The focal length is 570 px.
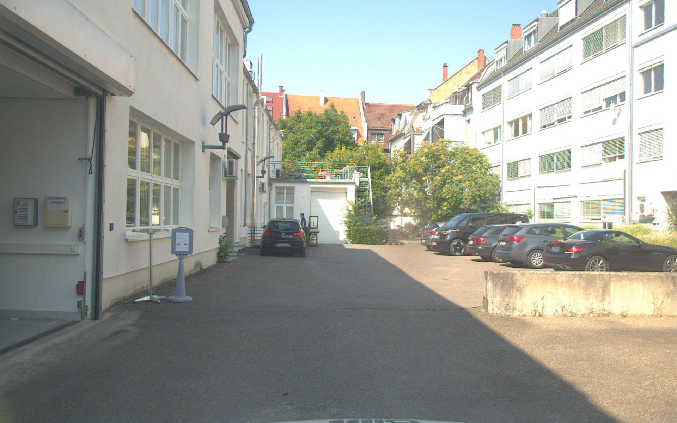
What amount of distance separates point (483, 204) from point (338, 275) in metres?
33.3

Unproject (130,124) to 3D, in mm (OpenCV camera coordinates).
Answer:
(-4186, -1562, 11148)

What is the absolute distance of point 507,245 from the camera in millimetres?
19314

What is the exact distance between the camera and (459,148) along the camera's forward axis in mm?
45539

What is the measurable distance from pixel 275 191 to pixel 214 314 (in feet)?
98.1

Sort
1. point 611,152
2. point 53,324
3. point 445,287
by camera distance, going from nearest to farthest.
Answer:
point 53,324, point 445,287, point 611,152

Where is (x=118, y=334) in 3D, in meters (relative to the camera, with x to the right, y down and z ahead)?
(-2.92, 1.56, 7.38)

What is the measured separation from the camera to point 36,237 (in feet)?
26.8

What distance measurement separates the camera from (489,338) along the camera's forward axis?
287 inches

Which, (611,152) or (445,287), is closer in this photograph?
(445,287)

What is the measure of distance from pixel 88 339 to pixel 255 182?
22.3m

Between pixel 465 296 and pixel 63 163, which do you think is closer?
pixel 63 163

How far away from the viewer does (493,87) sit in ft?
155

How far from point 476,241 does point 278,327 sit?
15.5m

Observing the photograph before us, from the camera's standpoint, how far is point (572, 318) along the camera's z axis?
887 centimetres

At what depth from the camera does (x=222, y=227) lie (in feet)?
59.4

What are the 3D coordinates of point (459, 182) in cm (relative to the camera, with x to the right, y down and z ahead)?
(873, -181, 4288)

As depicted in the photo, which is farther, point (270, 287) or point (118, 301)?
point (270, 287)

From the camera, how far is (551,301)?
894 cm

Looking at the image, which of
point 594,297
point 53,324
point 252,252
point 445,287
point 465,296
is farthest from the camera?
point 252,252

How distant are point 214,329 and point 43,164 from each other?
3451mm

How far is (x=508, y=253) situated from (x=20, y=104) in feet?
49.6

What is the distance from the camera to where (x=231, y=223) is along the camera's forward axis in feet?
68.2
